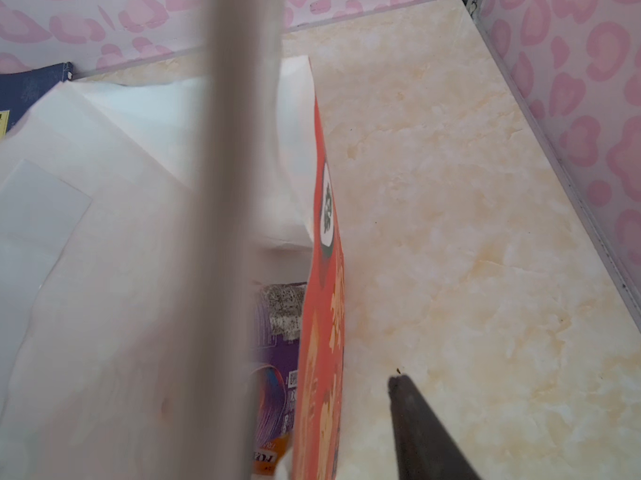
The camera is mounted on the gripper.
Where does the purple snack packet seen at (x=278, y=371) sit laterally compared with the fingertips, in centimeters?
left: 3.2cm
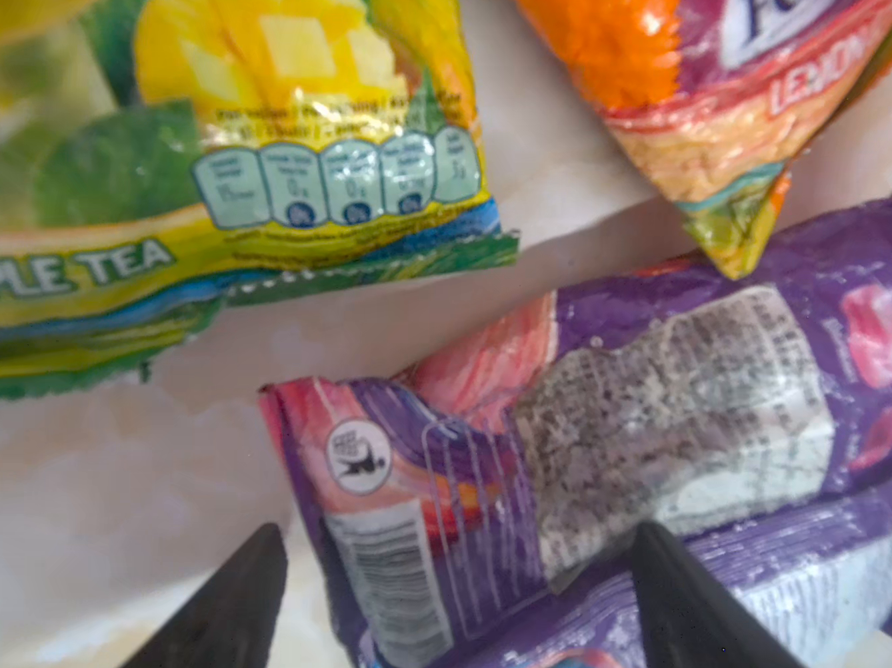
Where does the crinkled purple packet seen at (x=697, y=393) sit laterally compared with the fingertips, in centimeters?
right: 4.5cm
